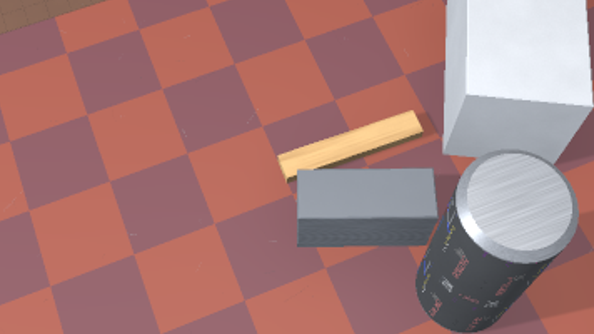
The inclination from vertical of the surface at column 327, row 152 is 89 deg.
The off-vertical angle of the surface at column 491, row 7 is 90 deg.
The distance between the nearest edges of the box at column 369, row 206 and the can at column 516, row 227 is 0.5 centimetres.
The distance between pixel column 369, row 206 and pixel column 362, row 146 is 6.8 centimetres.
